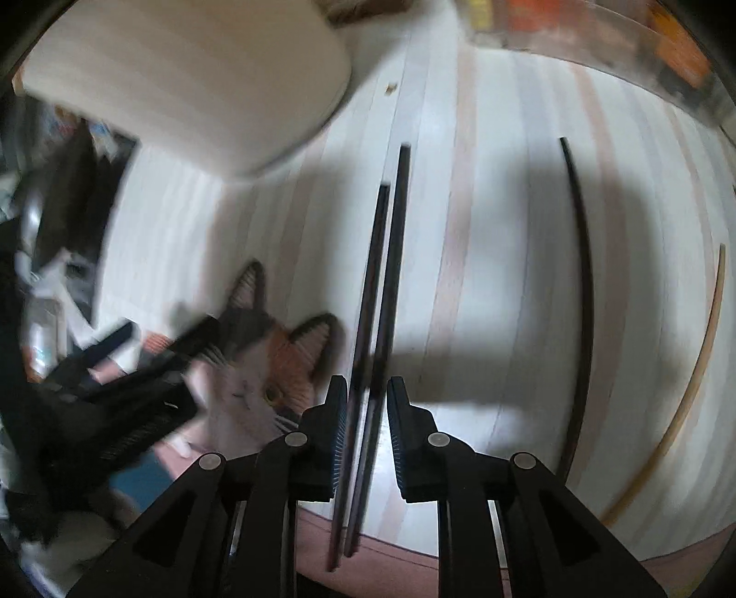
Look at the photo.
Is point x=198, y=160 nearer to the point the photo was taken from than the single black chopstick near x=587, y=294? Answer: No
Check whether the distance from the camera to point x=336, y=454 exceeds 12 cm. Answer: No
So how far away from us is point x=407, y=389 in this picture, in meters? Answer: Maybe 0.146 m.
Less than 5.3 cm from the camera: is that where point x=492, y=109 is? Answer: No
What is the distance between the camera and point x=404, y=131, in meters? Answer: Approximately 0.153 m.
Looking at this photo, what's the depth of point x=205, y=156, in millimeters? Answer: Looks like 177 mm.
